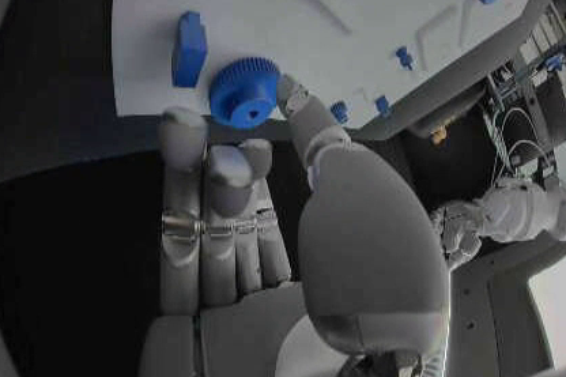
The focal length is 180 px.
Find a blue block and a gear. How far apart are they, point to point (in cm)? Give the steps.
Blue block: at (189, 48), depth ≈ 6.4 cm
Gear: at (245, 91), depth ≈ 11.8 cm
Offset in the image plane ≈ 1.2 cm
Depth offset = 11.8 - 6.4 = 5.4 cm
Straight-line distance = sqrt(offset in the image plane^2 + depth offset^2) = sqrt(1.2^2 + 5.4^2) = 5.5 cm
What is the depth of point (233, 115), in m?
0.125
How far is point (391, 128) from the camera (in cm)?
55.3
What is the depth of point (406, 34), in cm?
13.9
